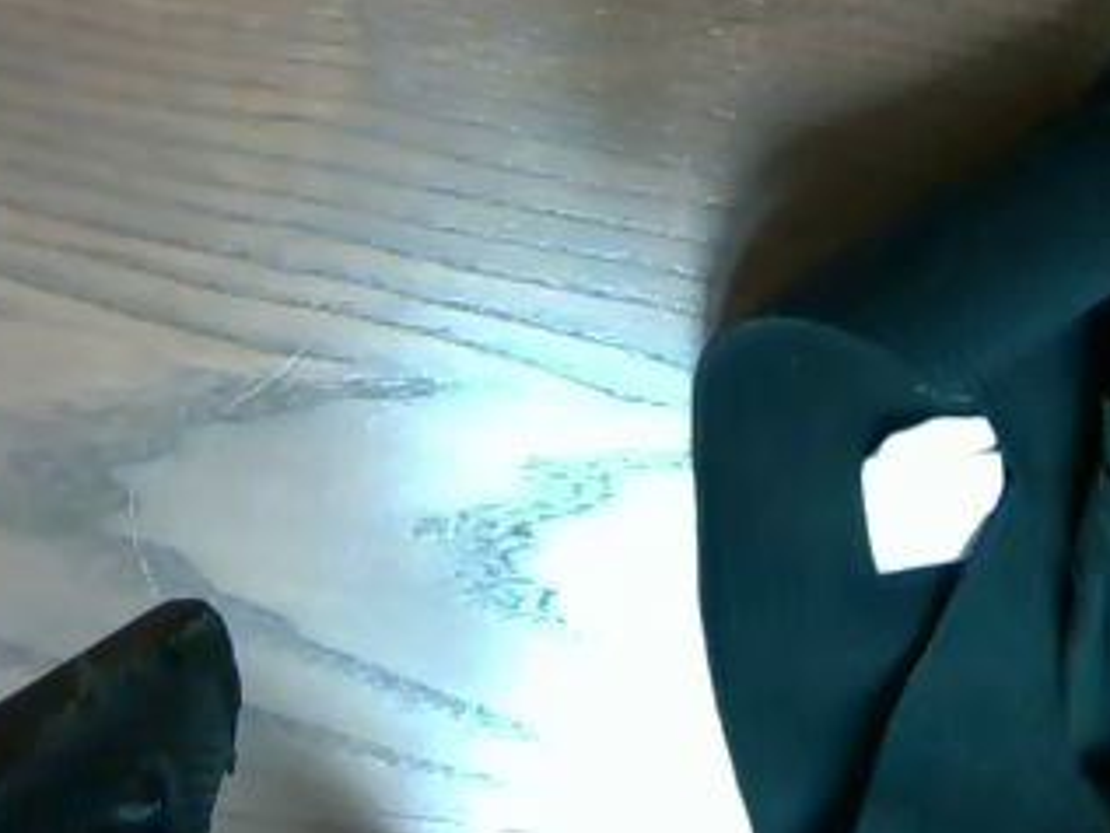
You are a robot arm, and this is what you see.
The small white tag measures 1.1 in across.
